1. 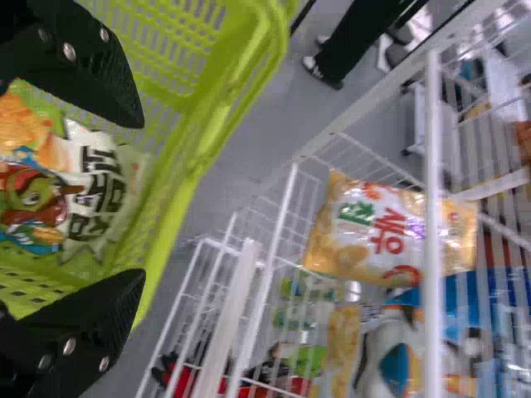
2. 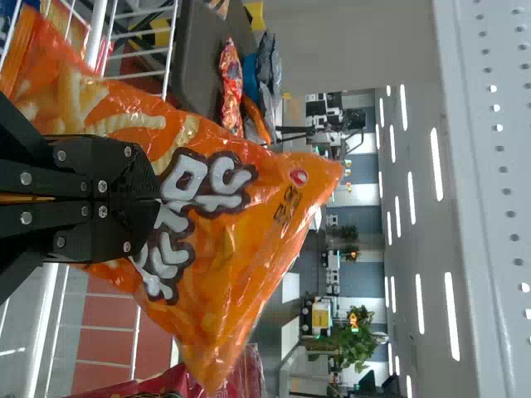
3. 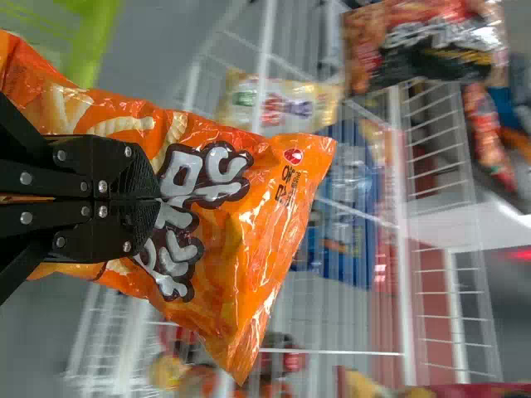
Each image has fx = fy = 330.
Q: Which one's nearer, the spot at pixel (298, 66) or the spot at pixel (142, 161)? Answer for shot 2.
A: the spot at pixel (142, 161)
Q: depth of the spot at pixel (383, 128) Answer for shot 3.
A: around 51.5 centimeters
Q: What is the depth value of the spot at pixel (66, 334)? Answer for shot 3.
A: around 97.4 centimeters
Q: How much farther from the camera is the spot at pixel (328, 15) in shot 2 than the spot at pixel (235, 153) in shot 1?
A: 34.5 centimeters
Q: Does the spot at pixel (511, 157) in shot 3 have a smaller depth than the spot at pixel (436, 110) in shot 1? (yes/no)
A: no
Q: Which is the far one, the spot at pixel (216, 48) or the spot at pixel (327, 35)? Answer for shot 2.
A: the spot at pixel (327, 35)
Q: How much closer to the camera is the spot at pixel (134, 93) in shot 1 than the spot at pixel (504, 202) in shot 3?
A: 113.0 centimeters
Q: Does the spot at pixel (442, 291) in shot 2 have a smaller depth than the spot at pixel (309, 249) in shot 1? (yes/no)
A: no
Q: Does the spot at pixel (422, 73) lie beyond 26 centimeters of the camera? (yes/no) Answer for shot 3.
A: yes
